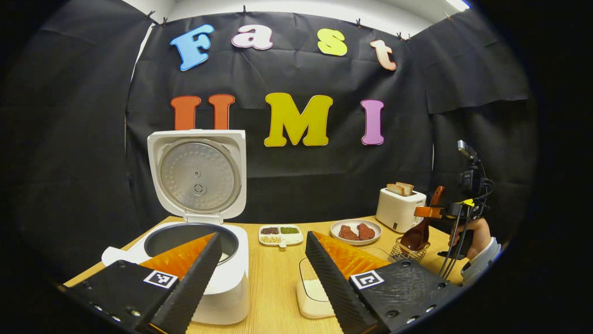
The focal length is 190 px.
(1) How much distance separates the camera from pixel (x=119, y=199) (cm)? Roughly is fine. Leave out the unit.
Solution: 54
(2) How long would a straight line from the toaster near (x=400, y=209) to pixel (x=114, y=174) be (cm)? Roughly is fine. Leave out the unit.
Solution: 120
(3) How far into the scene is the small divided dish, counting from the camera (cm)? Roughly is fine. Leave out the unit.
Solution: 61
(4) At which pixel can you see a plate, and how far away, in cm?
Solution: (x=356, y=231), 62 cm
